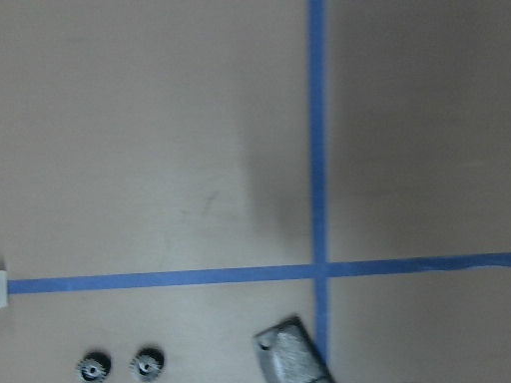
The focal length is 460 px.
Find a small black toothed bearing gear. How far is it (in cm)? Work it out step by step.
Pixel: (93, 368)
Endpoints: (84, 357), (105, 378)
Span in the image = √((105 - 84)² + (378 - 357)²) = 30 px
Physical span ≈ 2.1 cm
Distance from the camera = focal length × physical span / span in the image = 460 × 2.1 / 30 = 32.2 cm
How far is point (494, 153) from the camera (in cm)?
28.6
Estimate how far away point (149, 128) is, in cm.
29.0
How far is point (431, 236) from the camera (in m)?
0.30
